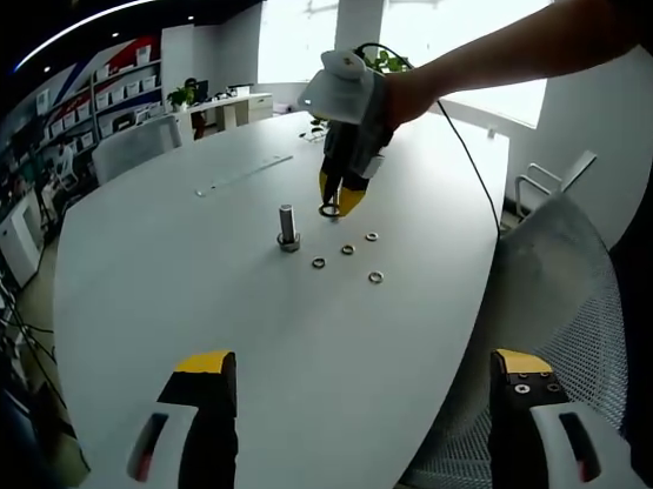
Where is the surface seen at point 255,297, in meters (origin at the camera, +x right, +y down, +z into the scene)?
(-0.089, 0.066, 0.296)

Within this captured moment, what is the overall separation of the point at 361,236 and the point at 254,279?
0.18 meters

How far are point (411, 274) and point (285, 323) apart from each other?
17.9 centimetres

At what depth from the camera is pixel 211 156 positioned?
745mm

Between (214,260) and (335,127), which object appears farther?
(214,260)

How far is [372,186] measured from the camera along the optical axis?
0.54 m

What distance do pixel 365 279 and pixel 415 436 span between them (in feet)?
0.67

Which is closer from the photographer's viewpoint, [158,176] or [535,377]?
[535,377]

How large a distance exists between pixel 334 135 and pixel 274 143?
1.930 feet

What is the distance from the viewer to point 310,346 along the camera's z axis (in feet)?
0.81

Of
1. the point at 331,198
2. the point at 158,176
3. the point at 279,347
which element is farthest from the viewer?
the point at 158,176

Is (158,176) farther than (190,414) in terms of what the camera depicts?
Yes

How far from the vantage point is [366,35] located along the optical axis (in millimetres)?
2150

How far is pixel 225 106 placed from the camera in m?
2.98

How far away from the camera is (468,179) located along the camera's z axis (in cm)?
61.4

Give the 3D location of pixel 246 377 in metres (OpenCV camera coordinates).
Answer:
(-0.084, 0.132, 0.215)

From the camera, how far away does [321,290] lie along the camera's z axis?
30.6 cm

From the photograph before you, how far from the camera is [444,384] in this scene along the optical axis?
20.0 cm

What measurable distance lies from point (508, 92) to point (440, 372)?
8.571 feet

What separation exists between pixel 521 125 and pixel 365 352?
8.462 ft

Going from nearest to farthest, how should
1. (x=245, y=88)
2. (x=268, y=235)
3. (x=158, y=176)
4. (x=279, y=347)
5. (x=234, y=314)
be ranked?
(x=279, y=347) → (x=234, y=314) → (x=268, y=235) → (x=158, y=176) → (x=245, y=88)

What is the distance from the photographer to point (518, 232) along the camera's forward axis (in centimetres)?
34.3

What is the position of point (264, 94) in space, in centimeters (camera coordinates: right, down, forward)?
(-97.6, -218.1, 309.7)
